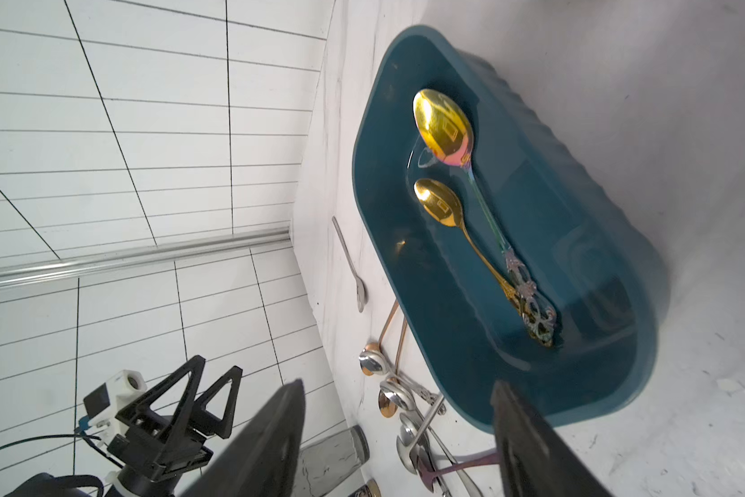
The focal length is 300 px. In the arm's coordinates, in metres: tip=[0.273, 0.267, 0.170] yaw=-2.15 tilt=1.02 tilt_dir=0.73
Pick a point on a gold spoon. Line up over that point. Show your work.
Gold spoon: pixel (386, 406)
Spot straight below the gripper: (621, 287)
Gap right in the image ≈ -0.235 m
Gap up in the image ≈ -0.251 m
Image right, in the arm's axes = (cos(yaw), sin(yaw)) = (cos(-2.15), sin(-2.15)) = (-0.547, -0.837)
Image up, in the arm's axes = (-sin(yaw), cos(yaw)) = (0.837, -0.547)
Move = gap right × image right + gap up × image up = -0.235 × (-0.547, -0.837) + (-0.251) × (0.837, -0.547) = (-0.082, 0.334) m
Target = tip + move = (0.273, 0.267) + (-0.082, 0.334) = (0.191, 0.601) m
Length of the move = √((-0.082)² + 0.334²) = 0.344 m
Lined up already (within 0.02 m)? 0.344 ≥ 0.02, so no
